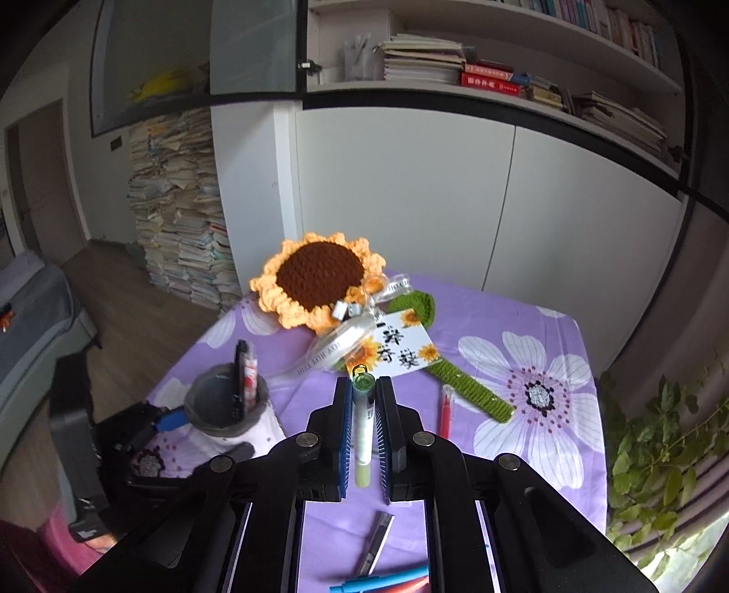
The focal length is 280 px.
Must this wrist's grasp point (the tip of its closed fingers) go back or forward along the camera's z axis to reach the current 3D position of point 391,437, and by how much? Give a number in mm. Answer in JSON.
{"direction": "back", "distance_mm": 54}

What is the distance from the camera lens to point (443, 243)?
0.66 meters

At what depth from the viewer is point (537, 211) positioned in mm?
516

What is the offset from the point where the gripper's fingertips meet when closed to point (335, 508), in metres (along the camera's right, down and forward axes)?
(-0.025, 0.141, 0.080)

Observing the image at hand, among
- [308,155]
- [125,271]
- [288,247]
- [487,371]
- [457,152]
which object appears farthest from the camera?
[125,271]

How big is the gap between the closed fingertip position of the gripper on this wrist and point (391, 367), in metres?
0.19

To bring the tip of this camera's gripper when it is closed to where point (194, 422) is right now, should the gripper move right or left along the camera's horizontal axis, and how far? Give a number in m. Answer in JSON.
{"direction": "left", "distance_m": 0.126}

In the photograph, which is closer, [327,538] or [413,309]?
[327,538]

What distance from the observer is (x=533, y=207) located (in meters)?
0.52

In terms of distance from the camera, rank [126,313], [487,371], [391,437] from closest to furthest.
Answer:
1. [391,437]
2. [487,371]
3. [126,313]

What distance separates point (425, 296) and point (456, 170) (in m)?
0.33

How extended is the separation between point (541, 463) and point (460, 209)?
0.54 meters

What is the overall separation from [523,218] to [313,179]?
0.53m

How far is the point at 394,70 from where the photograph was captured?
0.48 meters

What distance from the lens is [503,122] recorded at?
0.44 metres

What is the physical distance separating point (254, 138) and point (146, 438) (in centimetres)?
68.4

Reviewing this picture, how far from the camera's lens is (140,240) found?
118.7 centimetres

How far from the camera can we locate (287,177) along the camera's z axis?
25.82 inches

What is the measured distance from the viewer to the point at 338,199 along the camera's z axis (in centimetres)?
68.0

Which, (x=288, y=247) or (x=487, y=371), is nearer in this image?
(x=487, y=371)

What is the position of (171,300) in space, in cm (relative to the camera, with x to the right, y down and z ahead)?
(-104.3, -6.4, 128.4)

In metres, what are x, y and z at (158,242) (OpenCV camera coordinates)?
(-1.052, -0.357, 1.142)

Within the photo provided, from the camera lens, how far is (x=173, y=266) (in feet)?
3.89

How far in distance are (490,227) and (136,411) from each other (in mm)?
707

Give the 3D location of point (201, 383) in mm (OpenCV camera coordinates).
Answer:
(-133, 60, 201)

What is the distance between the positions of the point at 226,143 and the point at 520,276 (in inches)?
33.58

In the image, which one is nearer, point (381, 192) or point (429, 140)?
point (429, 140)
